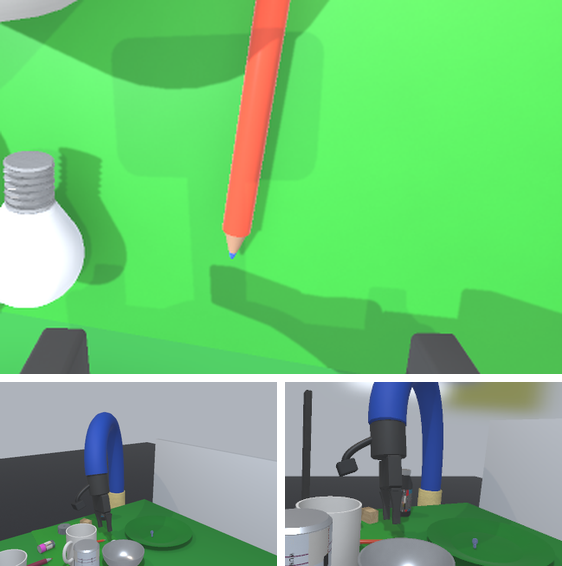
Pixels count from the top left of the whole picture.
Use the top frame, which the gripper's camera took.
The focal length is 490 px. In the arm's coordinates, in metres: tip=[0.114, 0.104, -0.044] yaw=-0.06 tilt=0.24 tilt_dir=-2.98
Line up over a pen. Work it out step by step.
Pen: pixel (267, 36)
Going straight down, the gripper lands at: (274, 260)
Gap right in the image ≈ -0.004 m
Gap up in the image ≈ 0.068 m
Image right, in the arm's axes = (cos(yaw), sin(yaw)) = (cos(-0.06), sin(-0.06)) = (0.998, -0.060)
Image up, in the arm's axes = (-sin(yaw), cos(yaw)) = (0.060, 0.998)
Move = gap right × image right + gap up × image up = -0.004 × (0.998, -0.060) + 0.068 × (0.060, 0.998) = (0.000, 0.068) m
New position = tip + move = (0.114, 0.104) + (0.000, 0.068) = (0.114, 0.172) m
Distance to move = √(0.000² + 0.068²) = 0.068 m
Lined up to begin with (within 0.02 m)? 0.068 ≥ 0.02, so no
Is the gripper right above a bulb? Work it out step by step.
Bulb: pixel (29, 238)
Going straight down, the gripper lands at: (274, 260)
Gap right in the image ≈ -0.066 m
Gap up in the image ≈ 0.012 m
Image right, in the arm's axes = (cos(yaw), sin(yaw)) = (cos(-0.06), sin(-0.06)) = (0.998, -0.060)
Image up, in the arm's axes = (-sin(yaw), cos(yaw)) = (0.060, 0.998)
Move = gap right × image right + gap up × image up = -0.066 × (0.998, -0.060) + 0.012 × (0.060, 0.998) = (-0.065, 0.016) m
New position = tip + move = (0.114, 0.104) + (-0.065, 0.016) = (0.049, 0.120) m
Distance to move = √((-0.065)² + 0.016²) = 0.067 m
Lined up (within 0.02 m)? 0.067 ≥ 0.02, so no
